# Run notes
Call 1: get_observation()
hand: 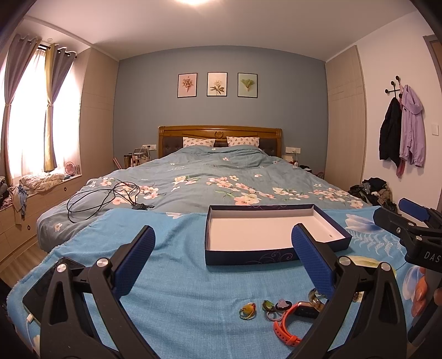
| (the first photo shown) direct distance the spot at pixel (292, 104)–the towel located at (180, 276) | 2.69 m |
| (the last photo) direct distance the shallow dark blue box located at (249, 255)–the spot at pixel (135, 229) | 0.25 m |
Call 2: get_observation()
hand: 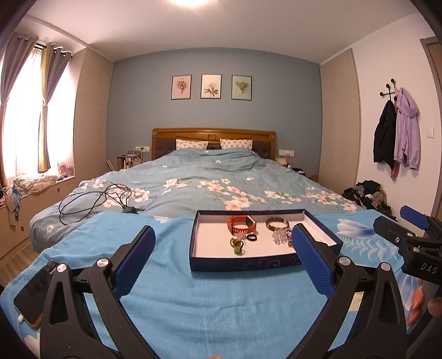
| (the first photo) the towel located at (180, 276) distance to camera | 0.23 m |
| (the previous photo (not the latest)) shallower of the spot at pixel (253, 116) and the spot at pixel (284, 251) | the spot at pixel (284, 251) |
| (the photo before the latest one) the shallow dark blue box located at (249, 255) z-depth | 0.25 m |
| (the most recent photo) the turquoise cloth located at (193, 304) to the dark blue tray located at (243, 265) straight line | 0.10 m |
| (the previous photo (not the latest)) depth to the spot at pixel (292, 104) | 2.29 m |
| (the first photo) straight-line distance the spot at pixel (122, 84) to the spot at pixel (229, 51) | 1.90 m |
